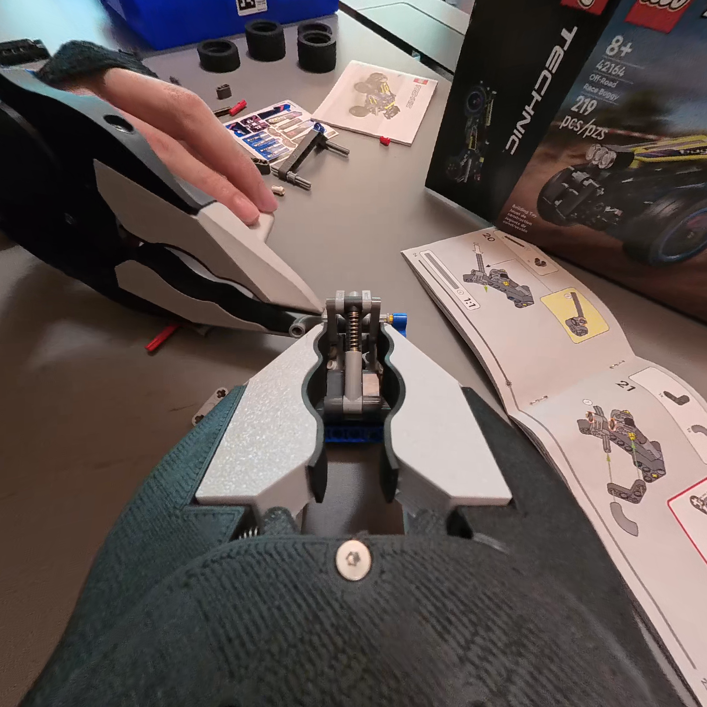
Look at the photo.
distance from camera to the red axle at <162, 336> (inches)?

Depth: 7 inches.

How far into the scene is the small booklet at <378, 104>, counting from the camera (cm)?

Depth: 31 centimetres.

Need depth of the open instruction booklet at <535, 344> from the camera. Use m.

Roughly 0.18 metres from the viewpoint.

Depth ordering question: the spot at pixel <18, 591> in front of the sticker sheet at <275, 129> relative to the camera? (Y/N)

Y

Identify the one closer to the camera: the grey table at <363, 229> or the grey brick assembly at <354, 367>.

The grey brick assembly is the nearer one.

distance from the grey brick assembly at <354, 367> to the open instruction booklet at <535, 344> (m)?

Roughly 0.13 metres in a straight line.

